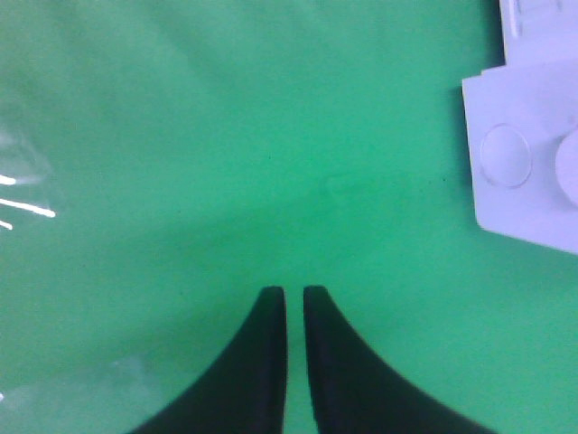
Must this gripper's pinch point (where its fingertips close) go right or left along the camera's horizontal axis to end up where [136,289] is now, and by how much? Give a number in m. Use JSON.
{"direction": "left", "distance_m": 0.077}

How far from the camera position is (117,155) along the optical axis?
0.21 metres

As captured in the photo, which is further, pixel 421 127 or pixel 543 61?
pixel 421 127

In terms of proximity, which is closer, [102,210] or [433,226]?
[102,210]

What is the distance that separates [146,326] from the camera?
0.23 m

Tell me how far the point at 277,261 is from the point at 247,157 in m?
0.06

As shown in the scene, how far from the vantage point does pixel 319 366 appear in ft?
0.27

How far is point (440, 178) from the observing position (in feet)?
0.94

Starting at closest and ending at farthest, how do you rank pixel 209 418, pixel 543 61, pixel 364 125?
pixel 209 418 → pixel 543 61 → pixel 364 125

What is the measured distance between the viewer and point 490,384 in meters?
0.34

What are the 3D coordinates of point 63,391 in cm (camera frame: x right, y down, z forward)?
(-11.1, 9.4, 22.5)

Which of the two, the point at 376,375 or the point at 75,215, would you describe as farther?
the point at 75,215

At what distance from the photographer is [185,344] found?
24.2cm

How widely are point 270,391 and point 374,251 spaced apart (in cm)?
21.3

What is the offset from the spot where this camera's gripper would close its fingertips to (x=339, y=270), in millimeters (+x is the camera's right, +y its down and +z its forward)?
(30, 11, 150)

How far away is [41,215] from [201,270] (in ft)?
0.26

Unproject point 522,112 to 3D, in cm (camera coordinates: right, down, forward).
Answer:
(11.4, -4.3, 22.3)

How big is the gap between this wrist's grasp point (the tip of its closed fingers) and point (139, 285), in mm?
132

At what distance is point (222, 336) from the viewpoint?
249mm

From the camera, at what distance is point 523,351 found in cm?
34.7

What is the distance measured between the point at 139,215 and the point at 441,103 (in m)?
0.19

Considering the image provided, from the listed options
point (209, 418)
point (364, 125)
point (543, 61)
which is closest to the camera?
point (209, 418)

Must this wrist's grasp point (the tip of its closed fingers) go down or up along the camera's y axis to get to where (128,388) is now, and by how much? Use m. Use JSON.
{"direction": "down", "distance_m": 0.066}

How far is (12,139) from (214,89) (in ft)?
0.30

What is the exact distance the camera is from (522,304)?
1.105 ft

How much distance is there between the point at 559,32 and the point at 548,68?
1.6cm

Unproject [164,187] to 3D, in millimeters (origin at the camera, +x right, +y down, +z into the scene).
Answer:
(-62, -6, 224)
